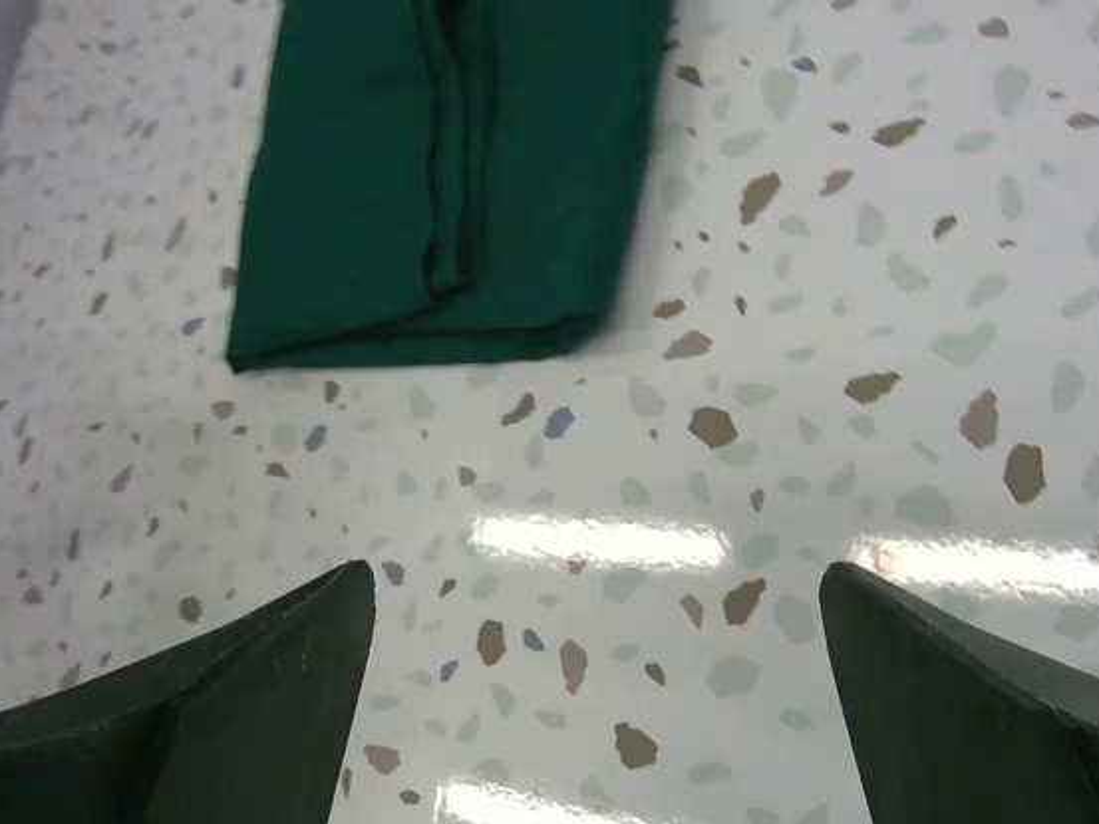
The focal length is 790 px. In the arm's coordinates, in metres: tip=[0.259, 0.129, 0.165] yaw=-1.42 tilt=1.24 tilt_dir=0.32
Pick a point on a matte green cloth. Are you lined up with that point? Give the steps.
Matte green cloth: pixel (444, 187)
Where the gripper would land if lowered straight down: (791, 658)
Offset right in the picture ≈ -0.140 m
Offset up in the picture ≈ 0.226 m
Picture right, in the arm's axes = (cos(yaw), sin(yaw)) = (cos(-1.42), sin(-1.42)) = (0.150, -0.989)
Picture up, in the arm's axes = (-sin(yaw), cos(yaw)) = (0.989, 0.150)
Move = offset right × picture right + offset up × picture up = -0.140 × (0.150, -0.989) + 0.226 × (0.989, 0.150) = (0.203, 0.172) m
Target = tip + move = (0.259, 0.129) + (0.203, 0.172) = (0.462, 0.301) m
Distance to move = √(0.203² + 0.172²) = 0.266 m
Lined up (within 0.02 m)? 0.266 ≥ 0.02, so no
